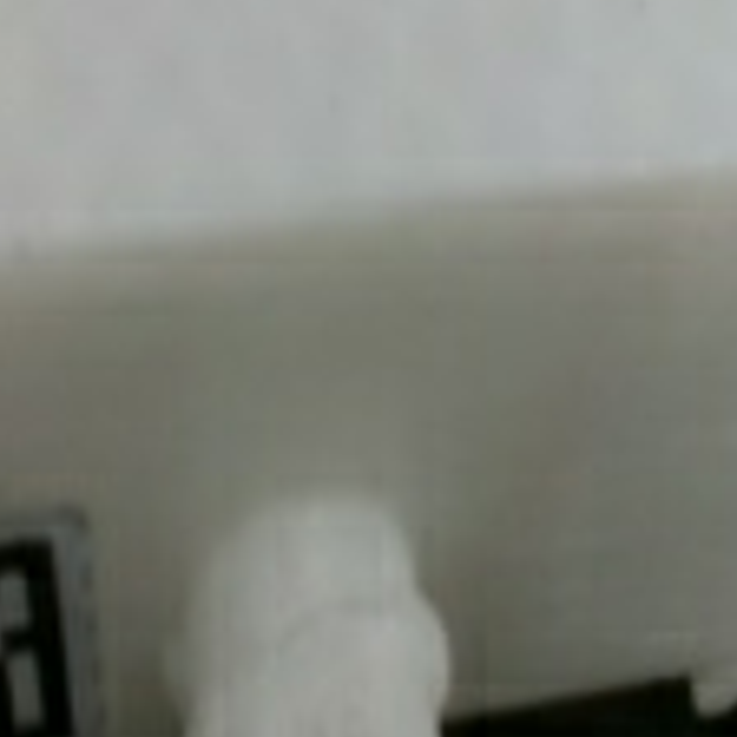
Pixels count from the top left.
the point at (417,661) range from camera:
8.3 centimeters.
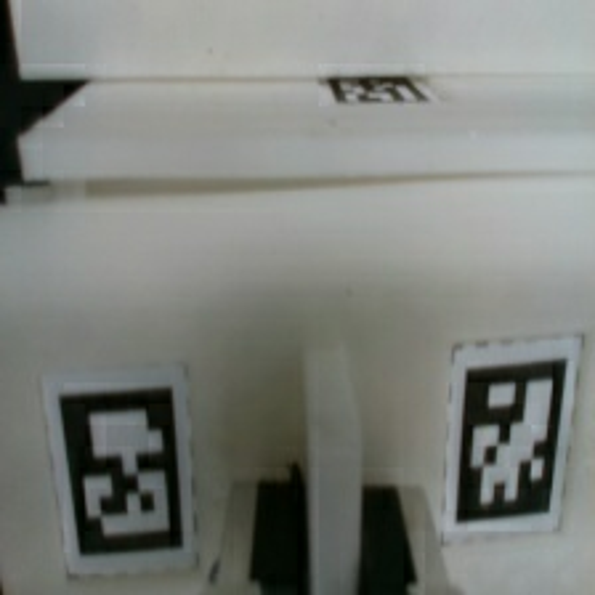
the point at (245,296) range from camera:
10.5 centimeters.
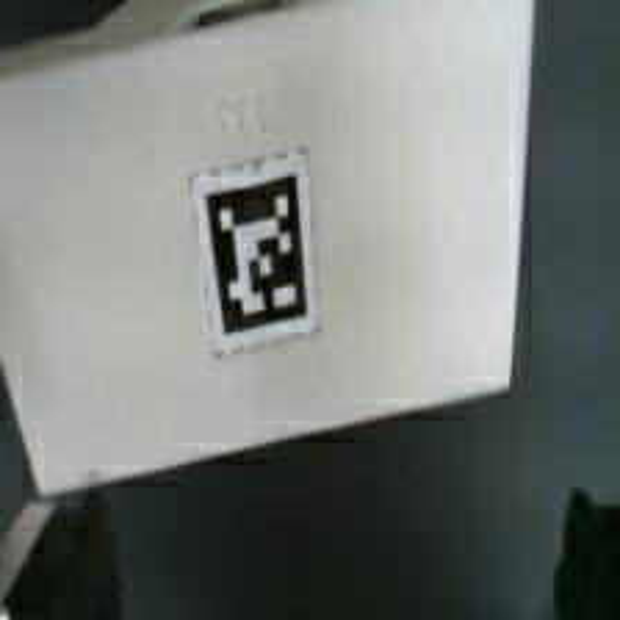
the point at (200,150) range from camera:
9.1 centimeters.
